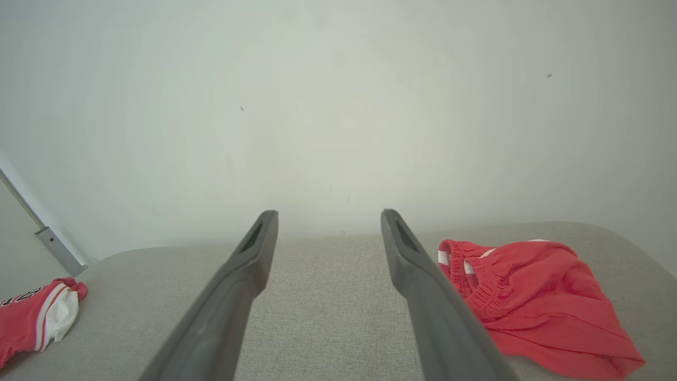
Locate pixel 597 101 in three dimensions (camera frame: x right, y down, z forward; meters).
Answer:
(0.427, -0.143, 0.405)

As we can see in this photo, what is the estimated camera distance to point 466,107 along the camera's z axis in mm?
451

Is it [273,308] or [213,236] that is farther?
[213,236]

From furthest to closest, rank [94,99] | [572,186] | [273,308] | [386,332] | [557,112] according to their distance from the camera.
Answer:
[94,99]
[572,186]
[557,112]
[273,308]
[386,332]

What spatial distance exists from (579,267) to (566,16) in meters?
0.366

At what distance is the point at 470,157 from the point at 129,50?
2.404ft

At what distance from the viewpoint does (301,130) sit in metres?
0.532

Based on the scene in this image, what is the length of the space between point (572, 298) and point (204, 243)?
791mm

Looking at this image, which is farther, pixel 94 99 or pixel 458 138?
pixel 94 99

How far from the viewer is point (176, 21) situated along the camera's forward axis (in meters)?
0.486

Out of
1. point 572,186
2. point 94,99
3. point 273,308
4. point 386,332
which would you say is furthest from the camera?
point 94,99

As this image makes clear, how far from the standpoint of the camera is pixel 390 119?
48.7 centimetres

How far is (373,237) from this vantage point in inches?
17.55

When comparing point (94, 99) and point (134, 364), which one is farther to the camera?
point (94, 99)

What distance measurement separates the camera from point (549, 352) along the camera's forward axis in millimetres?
214

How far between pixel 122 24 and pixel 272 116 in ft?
1.187

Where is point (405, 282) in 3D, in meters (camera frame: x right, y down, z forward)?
(0.022, 0.030, 0.082)

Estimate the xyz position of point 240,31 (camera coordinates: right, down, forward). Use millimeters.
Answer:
(-178, -290, 471)

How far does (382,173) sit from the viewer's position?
1.768 feet

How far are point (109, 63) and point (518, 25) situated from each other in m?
0.803

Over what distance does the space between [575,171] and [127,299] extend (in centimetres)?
81.3

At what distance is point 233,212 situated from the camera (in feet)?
2.194

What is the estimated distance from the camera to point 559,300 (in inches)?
9.18
